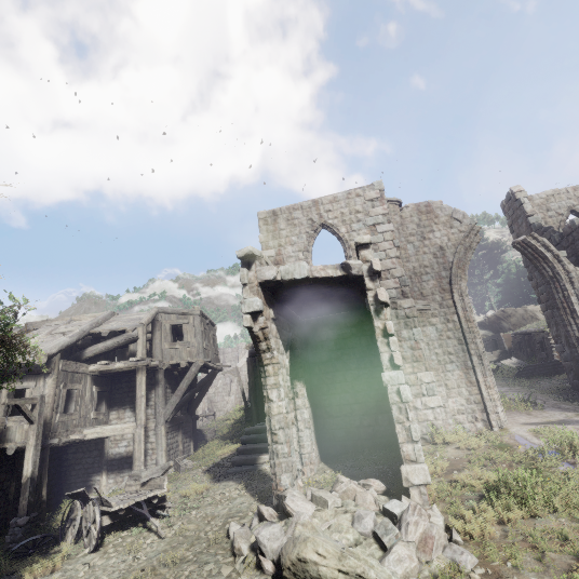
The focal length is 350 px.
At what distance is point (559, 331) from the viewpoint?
17277 mm

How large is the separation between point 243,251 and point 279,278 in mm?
1233

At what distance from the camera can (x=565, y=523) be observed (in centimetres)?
648

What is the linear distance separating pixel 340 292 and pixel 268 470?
727 centimetres

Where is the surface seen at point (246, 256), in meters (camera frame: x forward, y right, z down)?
(9.43, -1.18, -0.92)

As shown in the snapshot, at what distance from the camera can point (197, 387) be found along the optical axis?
2023cm

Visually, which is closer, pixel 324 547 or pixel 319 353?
pixel 324 547

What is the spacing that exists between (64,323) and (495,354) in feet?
109

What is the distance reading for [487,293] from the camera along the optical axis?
5633 centimetres

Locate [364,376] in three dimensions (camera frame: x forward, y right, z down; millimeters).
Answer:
(13641, 2896, 3337)

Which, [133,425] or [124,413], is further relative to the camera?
[124,413]

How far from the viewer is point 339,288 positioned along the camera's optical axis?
1109 centimetres

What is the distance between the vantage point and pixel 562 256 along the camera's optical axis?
530 inches

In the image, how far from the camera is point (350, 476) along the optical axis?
10.4 meters

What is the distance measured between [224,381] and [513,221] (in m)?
38.4

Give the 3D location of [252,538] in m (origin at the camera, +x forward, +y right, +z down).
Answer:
(7.42, -0.78, 5.13)

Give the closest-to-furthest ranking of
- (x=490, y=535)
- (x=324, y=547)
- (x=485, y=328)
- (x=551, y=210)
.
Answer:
(x=324, y=547), (x=490, y=535), (x=551, y=210), (x=485, y=328)

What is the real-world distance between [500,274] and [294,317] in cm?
5377

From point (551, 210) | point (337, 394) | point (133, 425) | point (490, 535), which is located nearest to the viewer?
point (490, 535)

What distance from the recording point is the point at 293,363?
1220 centimetres

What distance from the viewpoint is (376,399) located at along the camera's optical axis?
13.3 m

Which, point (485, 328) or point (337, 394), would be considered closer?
point (337, 394)

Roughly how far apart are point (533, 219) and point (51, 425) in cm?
2335
